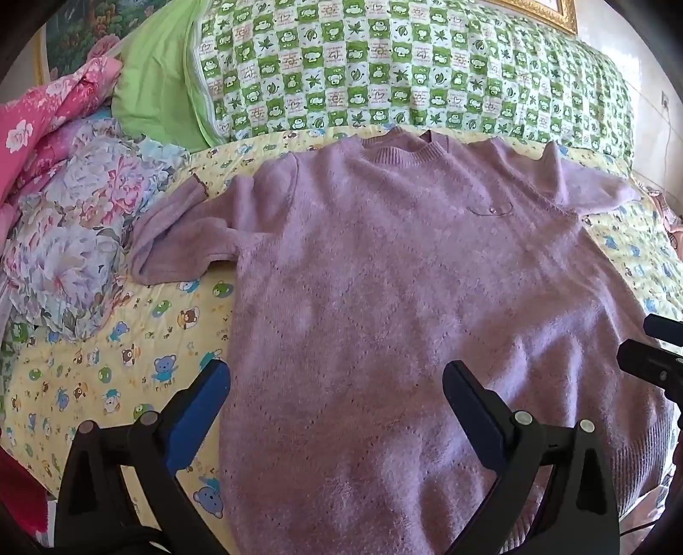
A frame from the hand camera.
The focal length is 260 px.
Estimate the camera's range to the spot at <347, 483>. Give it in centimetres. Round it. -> Looks like 16 centimetres.
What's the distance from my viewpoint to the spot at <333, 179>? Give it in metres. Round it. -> Roughly 0.37 metres from the viewpoint.
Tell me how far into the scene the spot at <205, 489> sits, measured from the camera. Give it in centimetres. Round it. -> It's about 17 centimetres away.
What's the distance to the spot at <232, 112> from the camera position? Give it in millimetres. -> Approximately 449 millimetres.
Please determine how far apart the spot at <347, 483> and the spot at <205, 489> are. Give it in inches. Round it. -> Around 5 inches, point to point.
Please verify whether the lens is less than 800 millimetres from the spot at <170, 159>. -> Yes
